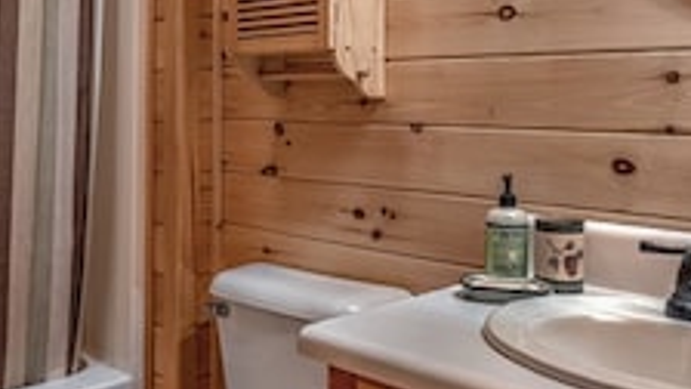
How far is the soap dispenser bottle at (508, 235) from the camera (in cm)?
128.2
